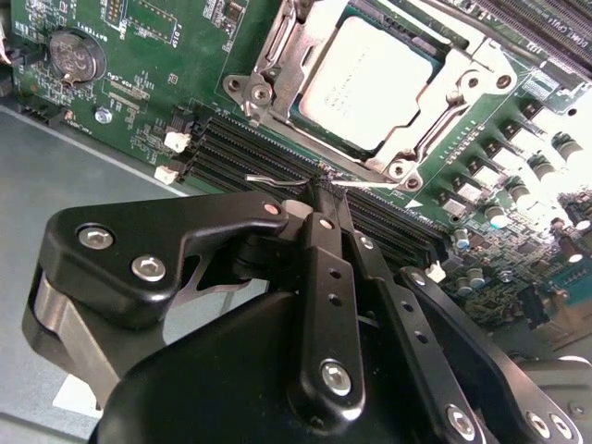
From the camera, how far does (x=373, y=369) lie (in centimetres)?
7.8

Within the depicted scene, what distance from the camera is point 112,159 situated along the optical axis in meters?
0.187

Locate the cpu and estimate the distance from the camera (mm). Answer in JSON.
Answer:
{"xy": [365, 78], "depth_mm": 141}

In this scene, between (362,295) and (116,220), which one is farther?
(362,295)

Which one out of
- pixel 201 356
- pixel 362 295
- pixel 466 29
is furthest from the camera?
pixel 466 29

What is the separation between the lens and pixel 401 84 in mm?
141

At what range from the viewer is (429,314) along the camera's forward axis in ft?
0.350

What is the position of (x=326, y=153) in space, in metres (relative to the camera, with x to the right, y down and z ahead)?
(0.014, -0.031, 0.171)

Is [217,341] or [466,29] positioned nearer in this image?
[217,341]

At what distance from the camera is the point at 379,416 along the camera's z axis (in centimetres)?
6.8

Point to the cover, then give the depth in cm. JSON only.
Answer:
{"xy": [282, 60], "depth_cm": 14.4}

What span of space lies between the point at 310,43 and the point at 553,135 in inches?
4.29

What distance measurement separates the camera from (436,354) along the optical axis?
0.080 meters

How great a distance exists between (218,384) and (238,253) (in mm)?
52

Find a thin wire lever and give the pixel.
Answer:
(269, 179)

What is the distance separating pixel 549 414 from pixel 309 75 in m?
0.131

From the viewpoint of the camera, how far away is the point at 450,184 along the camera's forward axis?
174 mm

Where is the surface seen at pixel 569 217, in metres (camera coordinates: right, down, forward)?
(0.131, -0.001, 0.172)

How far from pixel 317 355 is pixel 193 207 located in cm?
5.2

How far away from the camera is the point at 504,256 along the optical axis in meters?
0.198
